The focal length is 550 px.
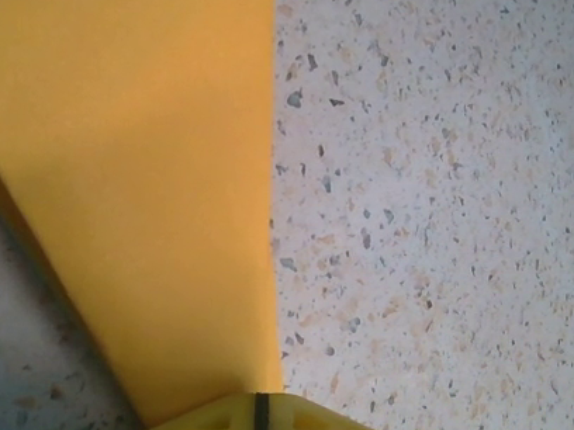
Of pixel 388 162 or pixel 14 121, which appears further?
pixel 388 162

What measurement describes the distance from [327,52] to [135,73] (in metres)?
0.054

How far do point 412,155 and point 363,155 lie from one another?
1.9 cm

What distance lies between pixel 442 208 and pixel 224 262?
76 mm

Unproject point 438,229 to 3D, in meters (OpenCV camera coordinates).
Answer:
(0.038, 0.004, 0.141)

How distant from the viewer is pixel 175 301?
81 mm

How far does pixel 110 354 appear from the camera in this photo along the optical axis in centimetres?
7.9

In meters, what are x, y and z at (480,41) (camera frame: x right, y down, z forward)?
(0.055, -0.050, 0.161)

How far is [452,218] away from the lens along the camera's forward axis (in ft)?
0.477

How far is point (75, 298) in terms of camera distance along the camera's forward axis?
0.248 ft

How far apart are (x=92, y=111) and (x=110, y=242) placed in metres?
0.018

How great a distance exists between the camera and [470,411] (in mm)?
146

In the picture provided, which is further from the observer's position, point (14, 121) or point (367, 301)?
point (367, 301)

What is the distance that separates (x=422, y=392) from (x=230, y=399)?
6.3 cm

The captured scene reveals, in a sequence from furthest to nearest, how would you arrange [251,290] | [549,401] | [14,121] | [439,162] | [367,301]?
[549,401] → [439,162] → [367,301] → [251,290] → [14,121]

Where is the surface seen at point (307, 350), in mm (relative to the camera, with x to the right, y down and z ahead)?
(4, 27, 108)

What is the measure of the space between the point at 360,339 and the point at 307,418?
0.131 ft

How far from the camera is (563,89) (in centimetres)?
19.7

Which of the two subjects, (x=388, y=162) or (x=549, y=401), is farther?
(x=549, y=401)

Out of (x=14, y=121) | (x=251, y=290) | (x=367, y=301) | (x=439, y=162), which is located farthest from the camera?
(x=439, y=162)

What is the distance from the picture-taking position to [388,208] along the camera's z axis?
0.420 ft

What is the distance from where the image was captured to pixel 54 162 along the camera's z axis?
7.0cm

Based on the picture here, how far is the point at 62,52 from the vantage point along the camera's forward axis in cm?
6.9
